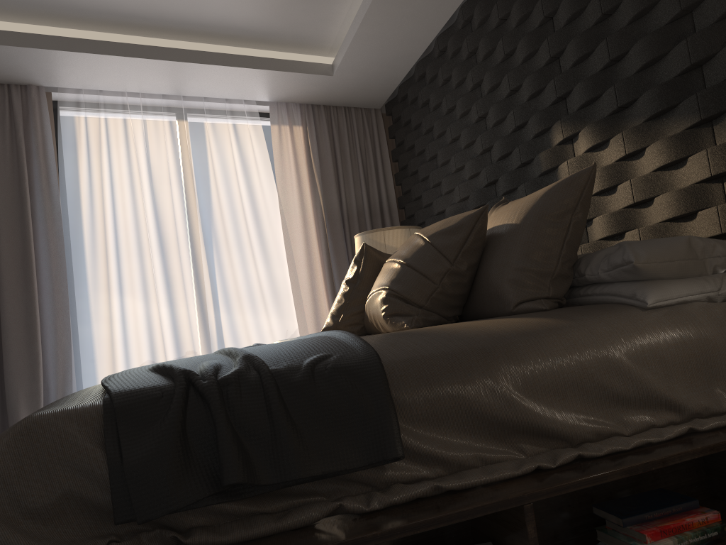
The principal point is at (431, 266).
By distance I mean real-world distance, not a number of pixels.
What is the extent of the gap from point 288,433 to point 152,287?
335cm

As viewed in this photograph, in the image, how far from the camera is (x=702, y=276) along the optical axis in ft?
6.41

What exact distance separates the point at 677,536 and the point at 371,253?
4.91ft

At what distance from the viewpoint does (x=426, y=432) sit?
1412 millimetres

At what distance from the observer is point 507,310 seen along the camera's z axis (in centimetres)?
203

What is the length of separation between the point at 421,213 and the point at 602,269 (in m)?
2.78

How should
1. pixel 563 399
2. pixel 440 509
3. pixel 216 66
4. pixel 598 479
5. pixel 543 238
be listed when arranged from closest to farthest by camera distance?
pixel 440 509 → pixel 598 479 → pixel 563 399 → pixel 543 238 → pixel 216 66

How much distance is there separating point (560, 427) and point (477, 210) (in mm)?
902

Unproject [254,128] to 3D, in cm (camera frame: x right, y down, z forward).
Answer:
(-137, -106, 480)

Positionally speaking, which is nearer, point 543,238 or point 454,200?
point 543,238

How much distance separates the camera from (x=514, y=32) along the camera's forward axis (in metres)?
3.25

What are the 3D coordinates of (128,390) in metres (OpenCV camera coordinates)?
(-0.61, 0.25, 1.25)

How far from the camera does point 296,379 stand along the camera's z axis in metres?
1.34

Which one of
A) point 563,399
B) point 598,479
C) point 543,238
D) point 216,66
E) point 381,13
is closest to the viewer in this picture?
point 598,479

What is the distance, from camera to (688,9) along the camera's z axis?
219 cm

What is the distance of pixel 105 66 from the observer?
3.91 metres

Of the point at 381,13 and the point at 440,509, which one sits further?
the point at 381,13

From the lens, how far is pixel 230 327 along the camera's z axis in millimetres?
4494

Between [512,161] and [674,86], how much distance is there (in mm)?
1235

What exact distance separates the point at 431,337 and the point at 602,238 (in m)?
1.37

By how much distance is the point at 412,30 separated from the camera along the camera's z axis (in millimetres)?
3992

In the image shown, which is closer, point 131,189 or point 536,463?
point 536,463

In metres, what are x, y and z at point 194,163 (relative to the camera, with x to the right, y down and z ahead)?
(-1.73, -0.75, 4.55)
